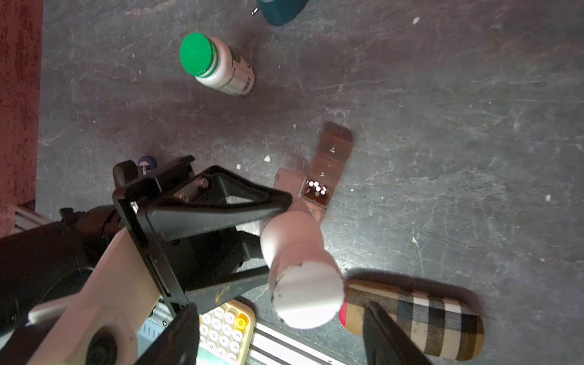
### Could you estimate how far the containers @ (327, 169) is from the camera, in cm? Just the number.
32.0

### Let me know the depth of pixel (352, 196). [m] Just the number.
0.338

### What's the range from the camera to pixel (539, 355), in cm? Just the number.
30.6

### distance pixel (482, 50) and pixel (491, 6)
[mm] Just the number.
42

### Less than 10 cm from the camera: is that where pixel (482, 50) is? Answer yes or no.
No.

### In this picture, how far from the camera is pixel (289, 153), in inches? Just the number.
13.9

